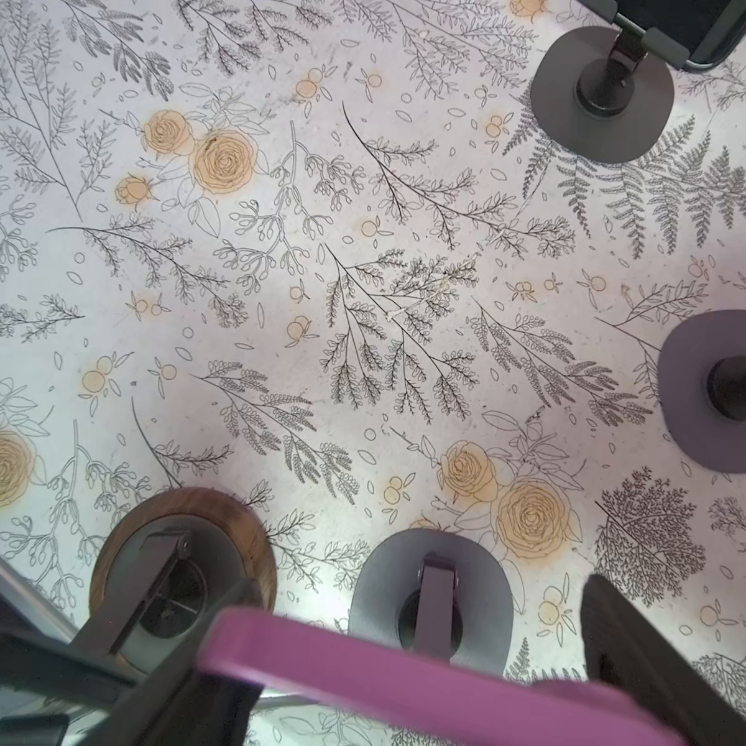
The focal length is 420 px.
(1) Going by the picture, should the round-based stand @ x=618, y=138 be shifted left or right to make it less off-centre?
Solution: left
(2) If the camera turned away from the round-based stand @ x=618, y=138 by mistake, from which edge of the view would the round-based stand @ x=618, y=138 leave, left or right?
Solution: right
